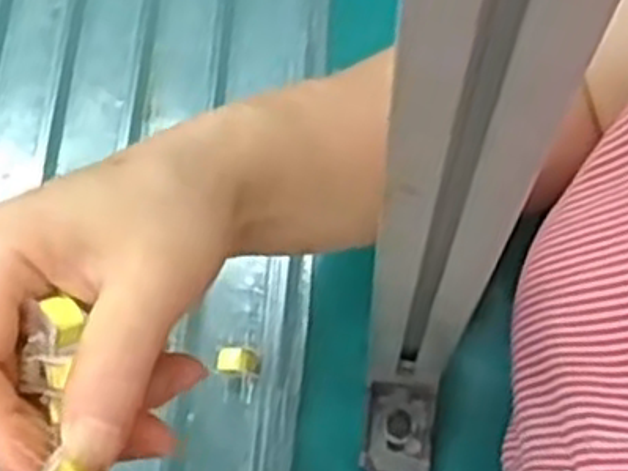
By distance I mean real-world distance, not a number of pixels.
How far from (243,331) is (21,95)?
0.538 ft

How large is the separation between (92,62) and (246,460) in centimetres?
20.8

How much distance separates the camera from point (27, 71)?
19.04 inches

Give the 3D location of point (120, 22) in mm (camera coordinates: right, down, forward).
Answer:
(-97, -107, 491)

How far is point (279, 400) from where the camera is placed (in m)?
0.421

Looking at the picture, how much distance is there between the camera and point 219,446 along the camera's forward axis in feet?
1.386

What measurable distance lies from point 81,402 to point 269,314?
181 millimetres

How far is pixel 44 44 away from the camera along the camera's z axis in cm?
48.9

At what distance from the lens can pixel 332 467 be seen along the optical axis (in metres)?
0.421

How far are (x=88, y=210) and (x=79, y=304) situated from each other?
27 millimetres

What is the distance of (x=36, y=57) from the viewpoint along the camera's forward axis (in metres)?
0.487

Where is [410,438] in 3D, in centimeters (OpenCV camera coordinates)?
(3.9, 8.3, 41.8)

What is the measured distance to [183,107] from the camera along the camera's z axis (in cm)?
47.6

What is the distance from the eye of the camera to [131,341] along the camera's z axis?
260 mm

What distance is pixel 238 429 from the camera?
0.423 metres

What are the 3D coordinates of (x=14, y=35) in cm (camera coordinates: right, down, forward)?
(-15.0, -10.0, 48.9)

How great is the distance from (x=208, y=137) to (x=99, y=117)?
0.611ft

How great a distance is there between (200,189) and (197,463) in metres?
0.170
